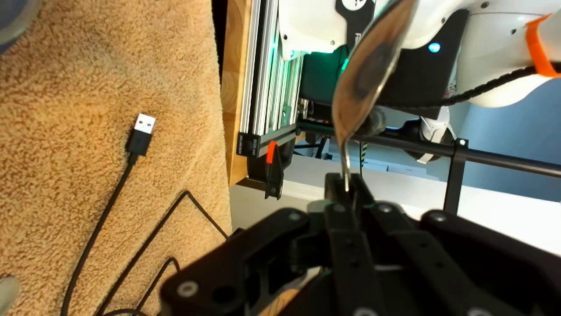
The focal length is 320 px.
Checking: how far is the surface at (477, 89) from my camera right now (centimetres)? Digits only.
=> 51.5
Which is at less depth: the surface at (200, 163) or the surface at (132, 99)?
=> surface at (132, 99)
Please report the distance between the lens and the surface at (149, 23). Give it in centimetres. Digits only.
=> 23.5
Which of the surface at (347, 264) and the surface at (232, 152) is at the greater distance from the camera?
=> surface at (232, 152)
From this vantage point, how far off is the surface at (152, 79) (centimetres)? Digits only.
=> 24.7
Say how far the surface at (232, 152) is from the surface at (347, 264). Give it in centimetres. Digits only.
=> 44.4
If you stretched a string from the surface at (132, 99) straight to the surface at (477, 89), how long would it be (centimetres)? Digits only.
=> 51.0
